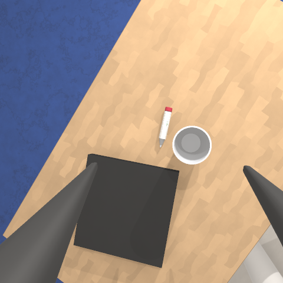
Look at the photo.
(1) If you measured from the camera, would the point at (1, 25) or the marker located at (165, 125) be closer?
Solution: the marker located at (165, 125)
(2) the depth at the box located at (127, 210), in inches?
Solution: 20.9 in
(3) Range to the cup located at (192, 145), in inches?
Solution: 20.6 in
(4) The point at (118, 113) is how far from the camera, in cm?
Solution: 55.7 cm
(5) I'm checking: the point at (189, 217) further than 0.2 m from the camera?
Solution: yep
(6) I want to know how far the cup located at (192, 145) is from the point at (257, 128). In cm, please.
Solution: 14.2 cm
